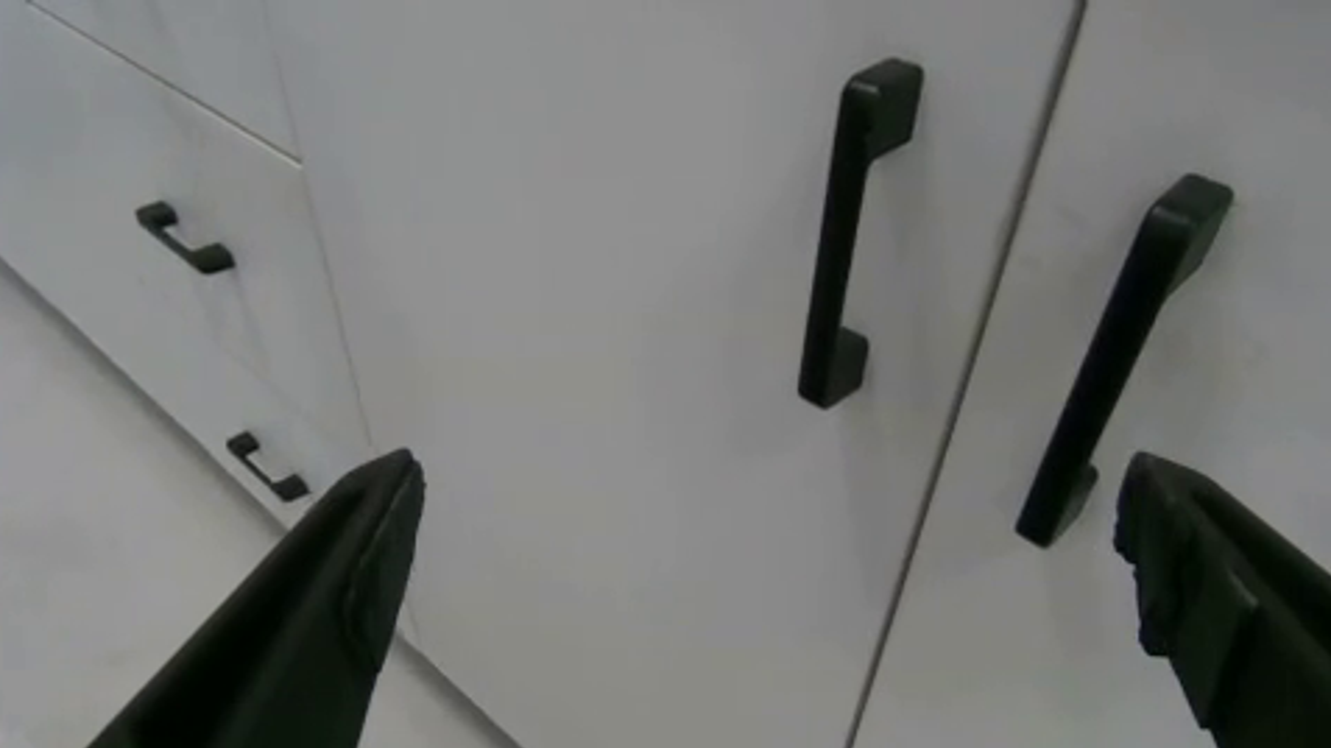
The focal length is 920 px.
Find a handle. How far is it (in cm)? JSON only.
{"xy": [1184, 219], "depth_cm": 18.3}
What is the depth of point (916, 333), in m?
0.27
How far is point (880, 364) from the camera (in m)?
0.28
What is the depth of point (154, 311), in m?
0.83
